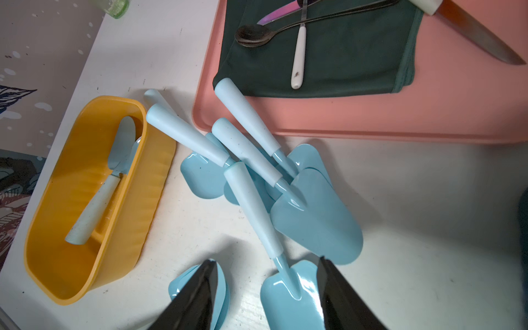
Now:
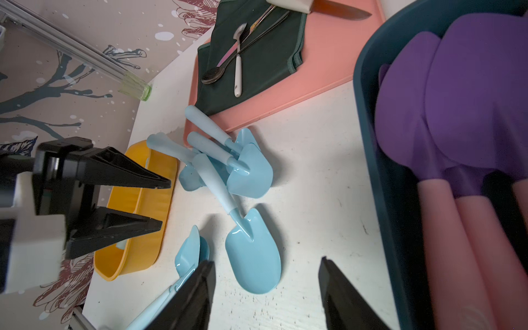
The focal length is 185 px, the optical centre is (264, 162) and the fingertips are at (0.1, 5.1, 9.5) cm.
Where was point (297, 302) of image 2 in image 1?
out of view
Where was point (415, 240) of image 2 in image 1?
out of view
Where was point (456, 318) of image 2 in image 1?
out of view
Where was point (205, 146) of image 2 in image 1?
[242, 149]
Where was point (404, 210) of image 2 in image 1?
out of view
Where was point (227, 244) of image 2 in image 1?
[262, 295]
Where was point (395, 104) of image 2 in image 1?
out of view
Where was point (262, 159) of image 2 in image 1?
[334, 200]
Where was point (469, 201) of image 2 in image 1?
out of view
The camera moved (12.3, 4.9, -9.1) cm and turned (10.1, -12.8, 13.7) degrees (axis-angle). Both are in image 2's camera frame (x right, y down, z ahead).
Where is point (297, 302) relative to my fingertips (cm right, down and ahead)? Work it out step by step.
Same point in image 1: out of view, so can't triangulate
Depth by eye ≈ 19.2 cm
Right of the camera ≈ 3.4 cm
Down from the camera ≈ 13.6 cm
From the fingertips = (right, down, depth) - fingertips = (3.4, 13.6, 19.2) - (0.1, 5.1, 9.5) = (3.3, 8.5, 9.7) cm
Is that point where the fingertips would close? no
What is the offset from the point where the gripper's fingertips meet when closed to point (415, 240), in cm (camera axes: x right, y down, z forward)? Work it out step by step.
Same point in image 1: out of view, so can't triangulate
Depth by eye ≈ 13.9 cm
Right of the camera ≈ 11.3 cm
Down from the camera ≈ 5.4 cm
From the fingertips = (right, down, depth) - fingertips = (11.3, 5.4, 13.9) - (0.1, 5.1, 9.5) = (11.2, 0.3, 4.4) cm
Is that point where the fingertips would close? no
